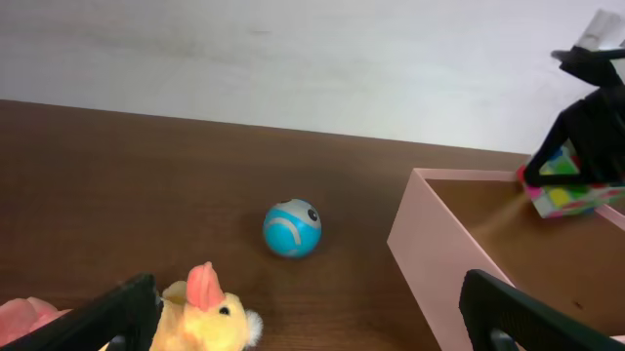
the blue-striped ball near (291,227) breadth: 6 centimeters
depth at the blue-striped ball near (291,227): 30 centimeters
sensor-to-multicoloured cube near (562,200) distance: 29 centimeters
